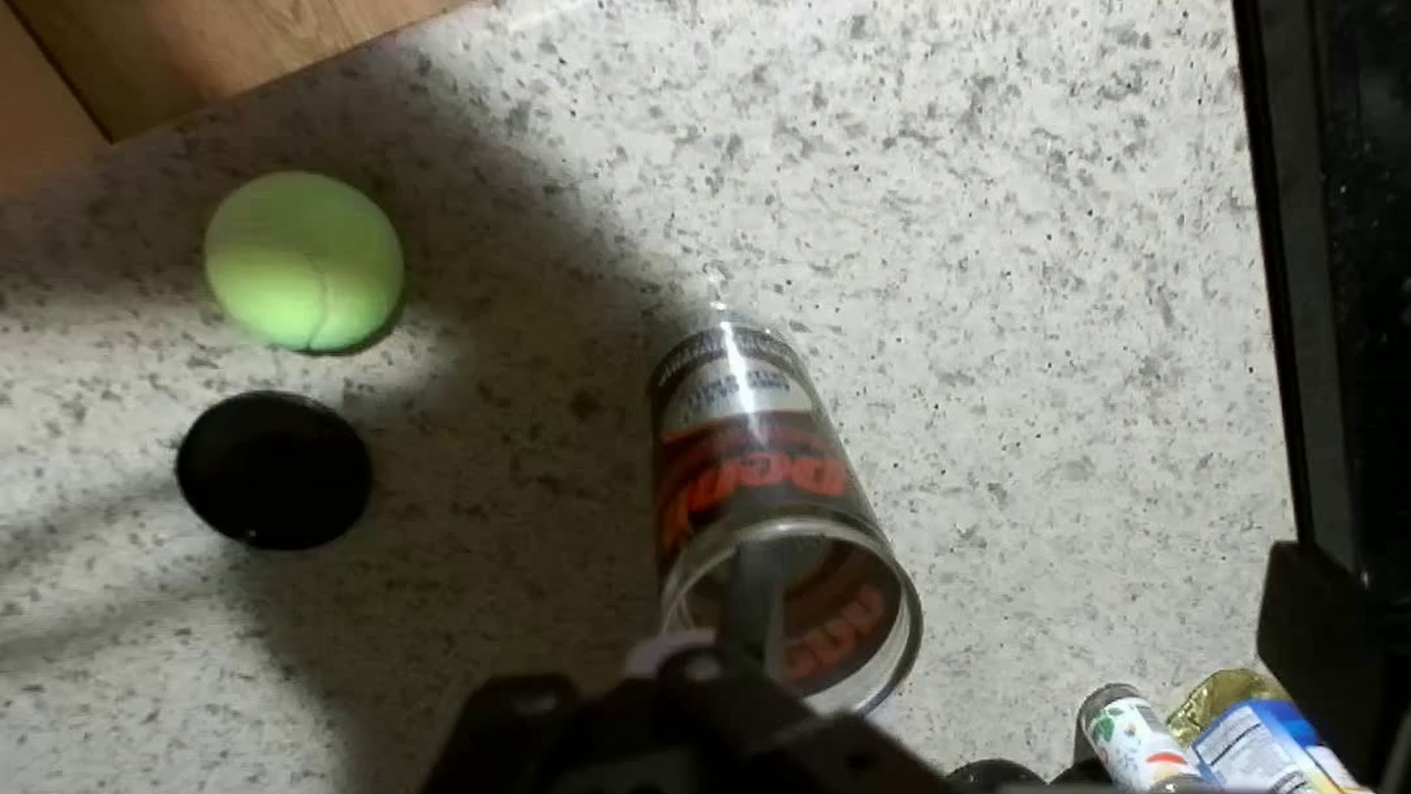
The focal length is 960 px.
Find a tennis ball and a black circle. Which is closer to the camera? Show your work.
Tennis ball: pixel (304, 262), depth ≈ 34.5 cm
Black circle: pixel (275, 460), depth ≈ 42.9 cm
Comparison: 34.5 < 42.9
Closer to the camera: tennis ball
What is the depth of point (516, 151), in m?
0.403
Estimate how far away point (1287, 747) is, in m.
0.589
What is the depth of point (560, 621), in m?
0.509
